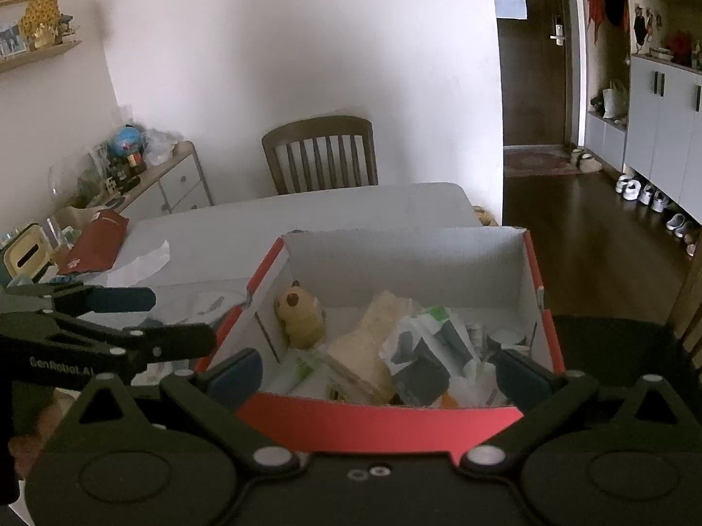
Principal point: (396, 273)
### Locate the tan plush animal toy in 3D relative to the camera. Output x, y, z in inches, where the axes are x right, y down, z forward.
(-3.4, 1.7, 14.4)

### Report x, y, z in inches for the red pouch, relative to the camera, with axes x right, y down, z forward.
(-26.9, -1.7, 26.2)

